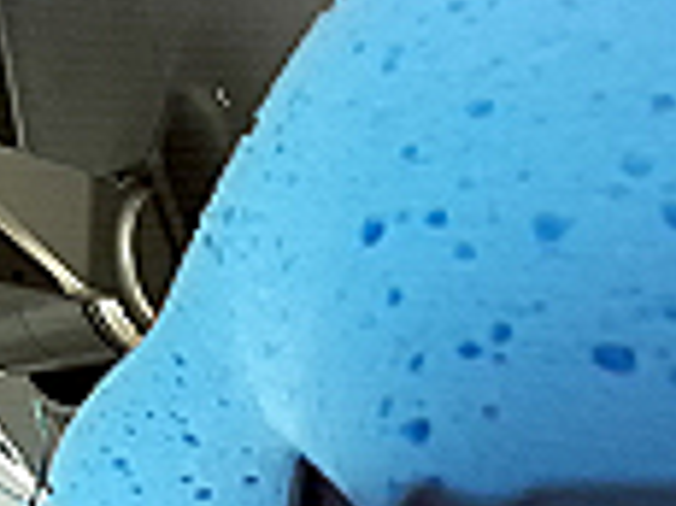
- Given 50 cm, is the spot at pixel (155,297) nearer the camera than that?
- yes
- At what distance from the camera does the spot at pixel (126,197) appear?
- around 30 cm
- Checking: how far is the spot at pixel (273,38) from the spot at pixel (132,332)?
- around 21 cm
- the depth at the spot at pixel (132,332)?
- around 30 cm
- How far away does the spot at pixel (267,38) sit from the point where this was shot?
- around 34 cm
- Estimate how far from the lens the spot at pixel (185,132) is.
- around 35 cm
